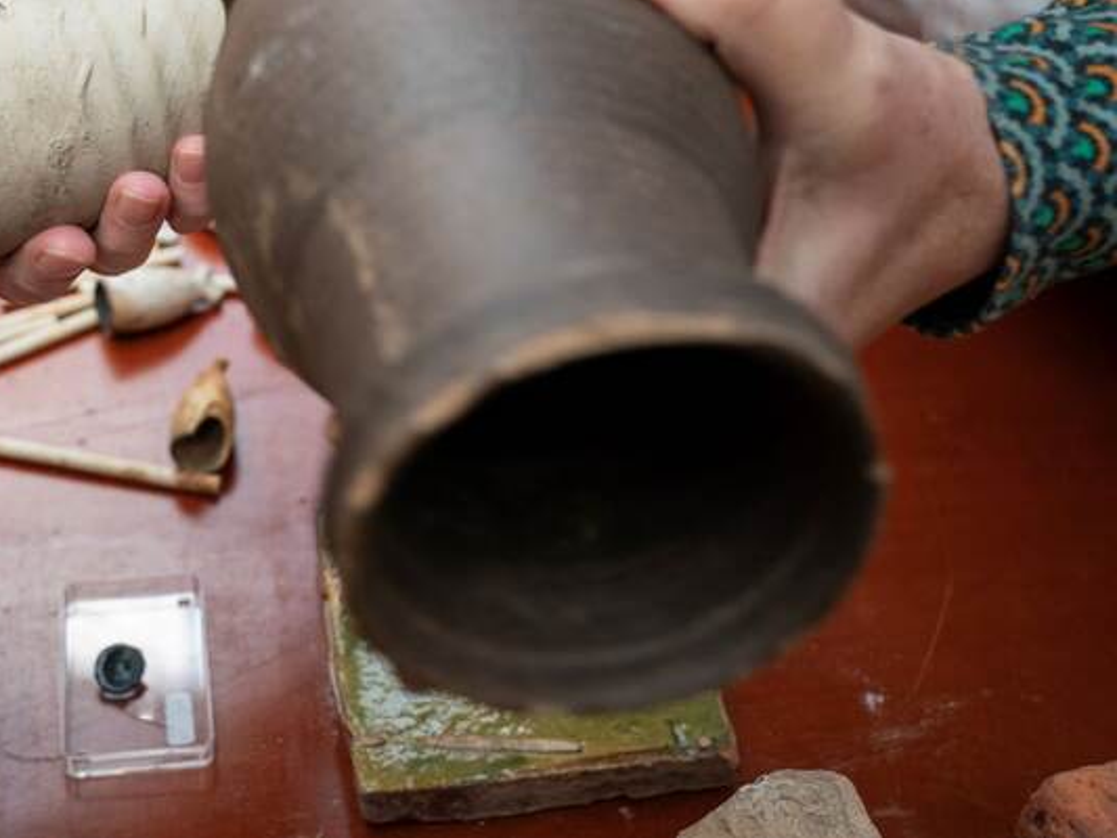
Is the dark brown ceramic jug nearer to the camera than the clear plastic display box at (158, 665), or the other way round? The dark brown ceramic jug
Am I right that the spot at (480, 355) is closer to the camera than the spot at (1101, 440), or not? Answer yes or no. Yes
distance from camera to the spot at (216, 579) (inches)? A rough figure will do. 29 inches
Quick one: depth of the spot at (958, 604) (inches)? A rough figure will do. 28 inches
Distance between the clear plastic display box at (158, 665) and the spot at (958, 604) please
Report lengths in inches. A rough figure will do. 10 inches
